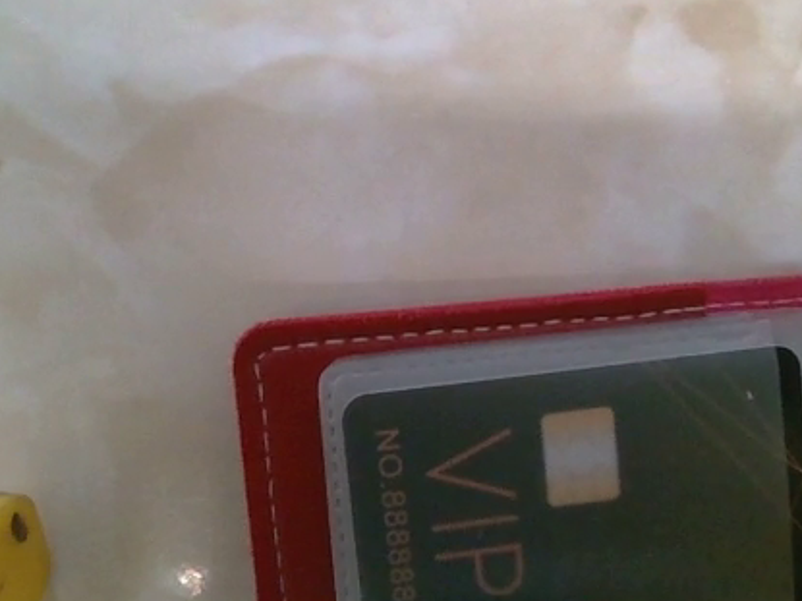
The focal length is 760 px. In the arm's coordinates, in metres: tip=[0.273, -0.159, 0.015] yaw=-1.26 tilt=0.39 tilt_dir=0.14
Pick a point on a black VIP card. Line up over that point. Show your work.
Black VIP card: pixel (584, 567)
Where the gripper would land: (422, 539)
Gap right in the picture ≈ 0.019 m
Gap up in the picture ≈ -0.001 m
Picture right, in the arm's axes = (cos(yaw), sin(yaw)) = (cos(-1.26), sin(-1.26)) = (0.306, -0.952)
Picture up, in the arm's axes = (-sin(yaw), cos(yaw)) = (0.952, 0.306)
Move = gap right × picture right + gap up × picture up = 0.019 × (0.306, -0.952) + (-0.001) × (0.952, 0.306) = (0.005, -0.018) m
New position = tip + move = (0.273, -0.159) + (0.005, -0.018) = (0.278, -0.177) m
Length of the move = √(0.005² + (-0.018)²) = 0.019 m
Lined up to begin with (within 0.02 m)? 0.019 < 0.02, so yes
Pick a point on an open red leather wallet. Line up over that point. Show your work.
Open red leather wallet: pixel (279, 526)
Where the gripper would land: (422, 539)
Gap right in the picture ≈ -0.017 m
Gap up in the picture ≈ 0.001 m
Picture right, in the arm's axes = (cos(yaw), sin(yaw)) = (cos(-1.26), sin(-1.26)) = (0.306, -0.952)
Picture up, in the arm's axes = (-sin(yaw), cos(yaw)) = (0.952, 0.306)
Move = gap right × picture right + gap up × picture up = -0.017 × (0.306, -0.952) + 0.001 × (0.952, 0.306) = (-0.004, 0.016) m
New position = tip + move = (0.273, -0.159) + (-0.004, 0.016) = (0.269, -0.143) m
Length of the move = √((-0.004)² + 0.016²) = 0.016 m
Lined up to begin with (within 0.02 m)? 0.016 < 0.02, so yes
